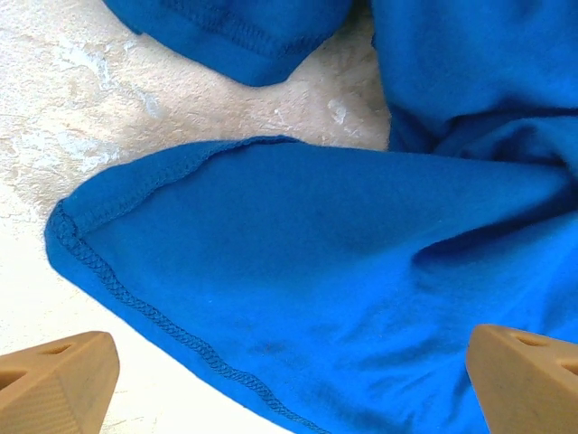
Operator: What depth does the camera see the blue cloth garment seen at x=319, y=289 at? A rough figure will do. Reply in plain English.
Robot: Depth: 5 inches.
